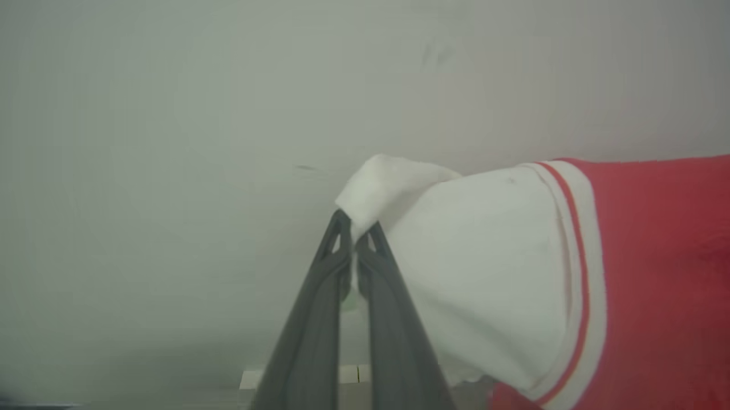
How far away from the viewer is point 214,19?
21.4 centimetres

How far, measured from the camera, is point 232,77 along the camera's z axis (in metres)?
0.234

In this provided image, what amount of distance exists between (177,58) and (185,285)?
250 mm

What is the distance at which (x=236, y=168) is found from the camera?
0.273 metres

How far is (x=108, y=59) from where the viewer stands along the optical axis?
0.749 ft

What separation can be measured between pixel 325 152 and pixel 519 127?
0.583 ft

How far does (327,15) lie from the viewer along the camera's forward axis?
212 mm

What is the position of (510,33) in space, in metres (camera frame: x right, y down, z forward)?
(0.116, -0.128, 0.215)

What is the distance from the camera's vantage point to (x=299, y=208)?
29.2cm

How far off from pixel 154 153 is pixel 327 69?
18.8 cm

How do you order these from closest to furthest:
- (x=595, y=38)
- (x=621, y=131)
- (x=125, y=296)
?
(x=595, y=38), (x=621, y=131), (x=125, y=296)

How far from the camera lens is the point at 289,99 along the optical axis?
242 millimetres

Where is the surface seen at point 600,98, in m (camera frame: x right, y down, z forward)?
(0.209, -0.085, 0.236)

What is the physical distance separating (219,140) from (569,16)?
0.312m

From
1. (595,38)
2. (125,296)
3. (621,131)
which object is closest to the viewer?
(595,38)

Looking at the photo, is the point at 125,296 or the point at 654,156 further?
the point at 125,296

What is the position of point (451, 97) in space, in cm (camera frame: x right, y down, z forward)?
(7.7, -8.4, 23.8)

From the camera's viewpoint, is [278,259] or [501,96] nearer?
[501,96]

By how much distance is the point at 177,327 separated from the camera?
35.2 cm

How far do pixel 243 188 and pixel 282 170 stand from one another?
47 millimetres

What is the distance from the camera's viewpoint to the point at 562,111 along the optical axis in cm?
24.2

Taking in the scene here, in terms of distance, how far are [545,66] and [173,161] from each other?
34.7 cm

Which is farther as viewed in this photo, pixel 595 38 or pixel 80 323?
pixel 80 323
